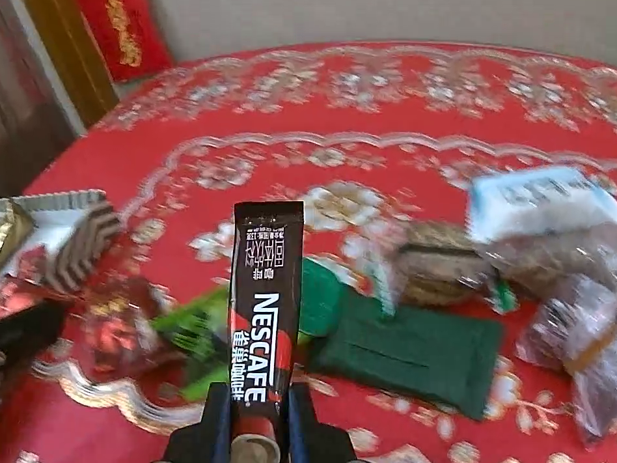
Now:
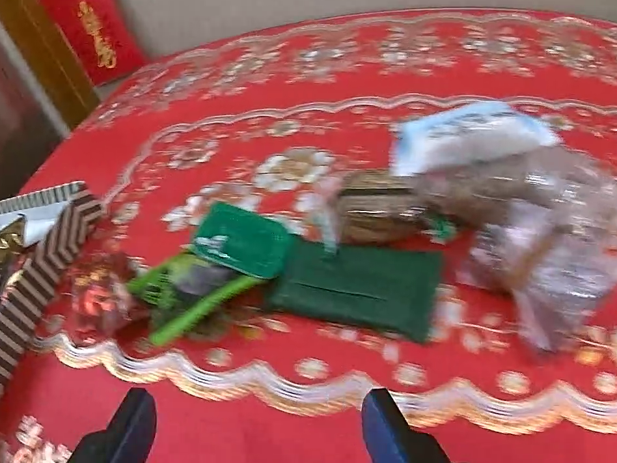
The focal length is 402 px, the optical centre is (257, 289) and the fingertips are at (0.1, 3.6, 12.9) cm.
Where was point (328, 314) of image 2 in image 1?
[381, 380]
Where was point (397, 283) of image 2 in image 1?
[455, 353]
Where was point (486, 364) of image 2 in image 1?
[537, 446]
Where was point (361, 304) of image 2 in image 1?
[416, 373]
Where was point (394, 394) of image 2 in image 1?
out of view
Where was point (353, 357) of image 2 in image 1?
[404, 430]
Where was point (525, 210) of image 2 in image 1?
[589, 289]
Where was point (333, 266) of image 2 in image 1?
[388, 327]
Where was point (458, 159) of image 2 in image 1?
[533, 228]
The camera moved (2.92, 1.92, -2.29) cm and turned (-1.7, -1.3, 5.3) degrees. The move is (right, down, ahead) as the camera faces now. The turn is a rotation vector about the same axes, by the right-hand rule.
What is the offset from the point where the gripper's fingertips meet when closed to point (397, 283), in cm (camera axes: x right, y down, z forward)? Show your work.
Same point in image 1: (455, 353)
Lens distortion: too large to triangulate
Depth by eye: about 19.0 cm
Right of the camera: about 6.9 cm
Down from the camera: about -0.3 cm
Offset = (right, down, depth) - fingertips = (6.9, -0.3, 19.0) - (0.1, 3.6, 12.9) = (6.8, -3.9, 6.1) cm
If I closed now, would that point be between the fingertips? no
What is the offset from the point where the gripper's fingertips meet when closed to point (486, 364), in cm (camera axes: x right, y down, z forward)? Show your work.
Same point in image 1: (537, 446)
Lens distortion: too large to triangulate
Depth by eye: about 15.8 cm
Right of the camera: about 10.3 cm
Down from the camera: about 3.4 cm
Offset = (right, down, depth) - fingertips = (10.3, 3.4, 15.8) - (0.1, 3.6, 12.9) = (10.2, -0.2, 2.9) cm
If I closed now, would that point be between the fingertips? no
